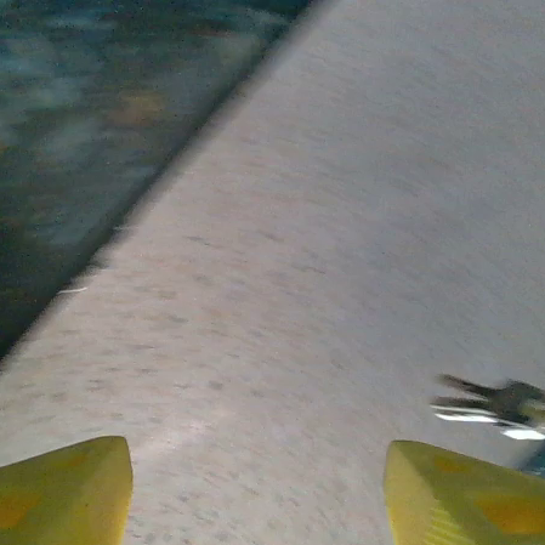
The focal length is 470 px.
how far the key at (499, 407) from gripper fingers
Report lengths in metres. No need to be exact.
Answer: around 0.09 m
